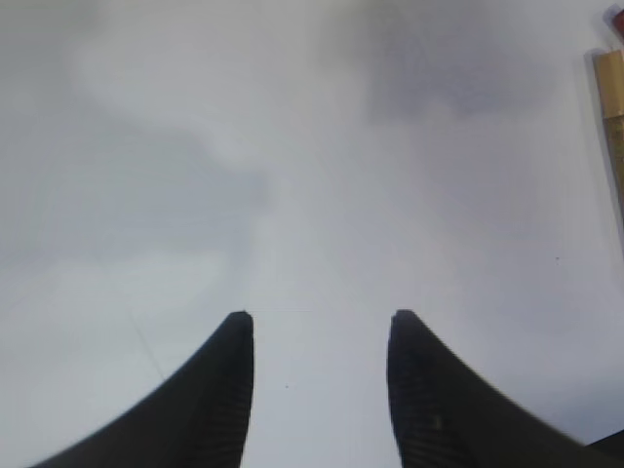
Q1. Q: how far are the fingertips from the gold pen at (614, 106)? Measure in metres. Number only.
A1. 0.214

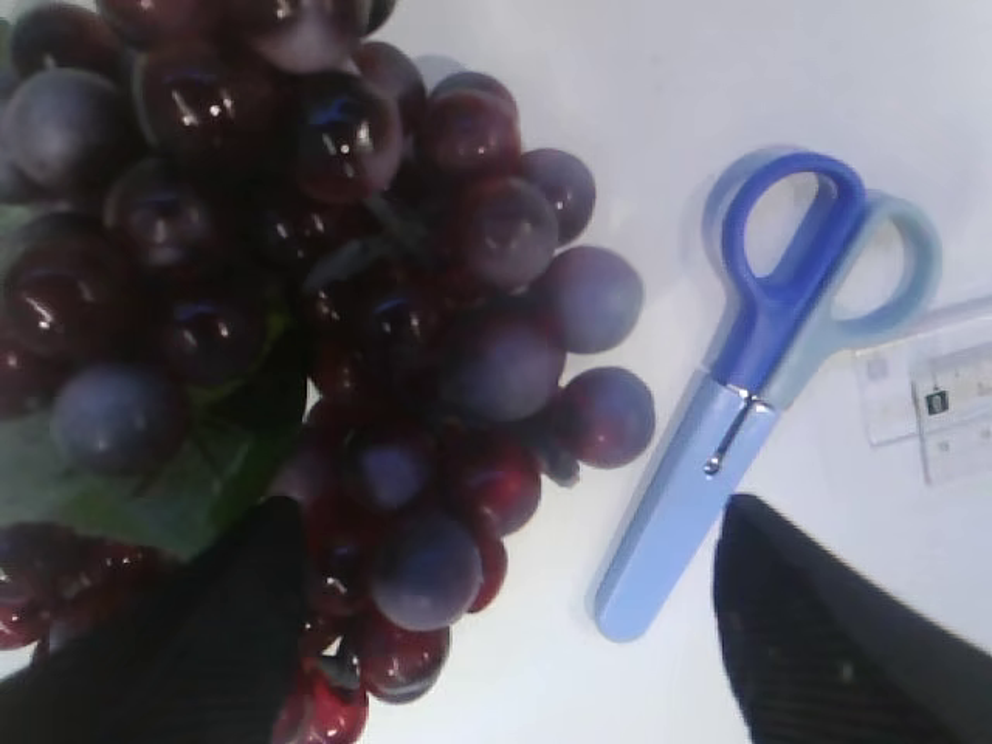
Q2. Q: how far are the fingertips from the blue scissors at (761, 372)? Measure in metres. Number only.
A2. 0.083

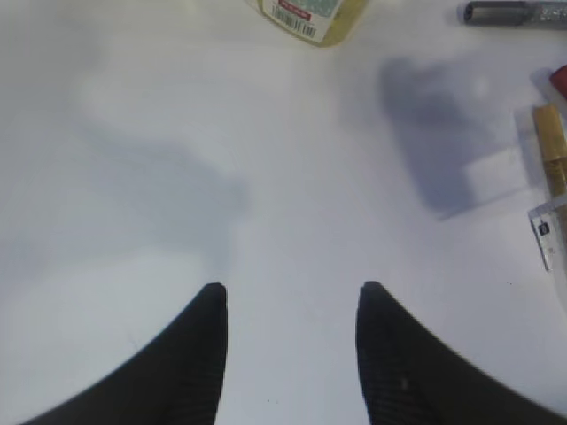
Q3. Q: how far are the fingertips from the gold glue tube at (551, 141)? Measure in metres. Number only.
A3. 0.216

